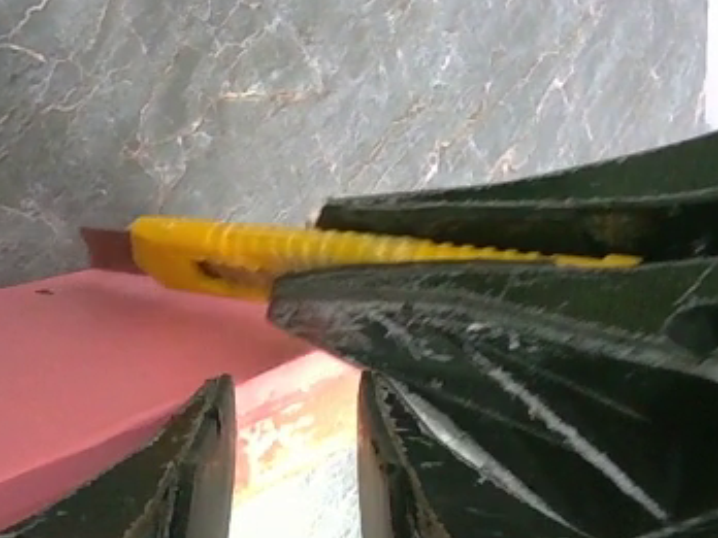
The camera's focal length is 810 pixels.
Prompt: Compute the depth of pixel (607, 141) in camera coordinates.
Response: 19.6 inches.

Prompt: Compute the depth of pixel (166, 213) in camera coordinates.
Response: 9.2 inches.

Prompt: Compute the depth of pixel (188, 176) in camera coordinates.
Response: 9.4 inches.

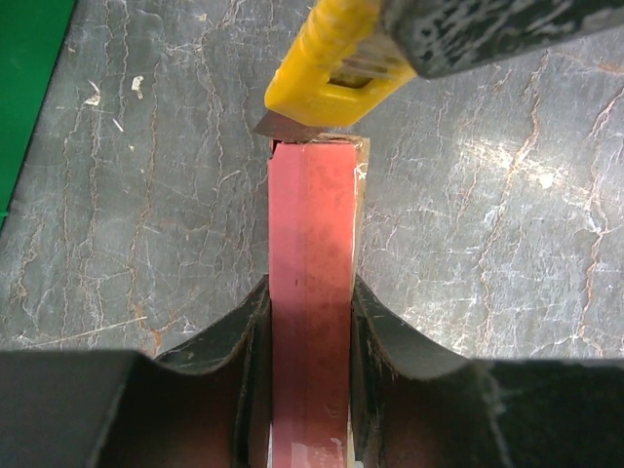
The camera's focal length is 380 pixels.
Prompt: Compute the depth of pixel (326, 361) in camera coordinates.
Response: 4.6 inches.

Prompt: Compute the depth of pixel (411, 409) in camera coordinates.
Response: 2.0 inches.

Prompt: Compute the depth of pixel (584, 338) in camera coordinates.
Response: 7.3 inches.

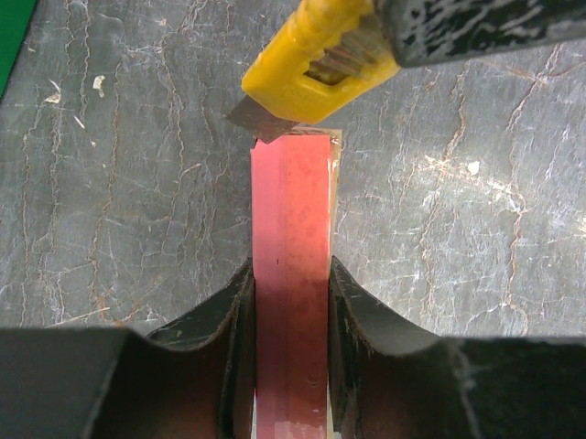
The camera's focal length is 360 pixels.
Prompt: Compute the depth of pixel (161, 206) in camera coordinates.
Response: 7.6 inches.

Prompt: Compute the depth of pixel (200, 165) in camera coordinates.
Response: 7.5 inches.

Prompt: Compute the depth of pixel (53, 128) in camera coordinates.
Response: 7.4 inches.

